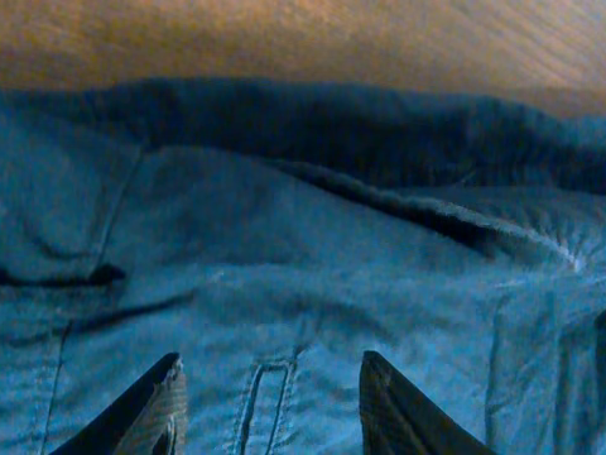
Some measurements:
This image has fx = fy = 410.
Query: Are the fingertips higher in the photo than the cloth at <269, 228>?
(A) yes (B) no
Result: (B)
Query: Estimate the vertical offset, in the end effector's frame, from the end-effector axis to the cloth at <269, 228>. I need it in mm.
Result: Up: 9 mm
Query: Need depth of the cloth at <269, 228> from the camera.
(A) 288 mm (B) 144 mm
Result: (B)
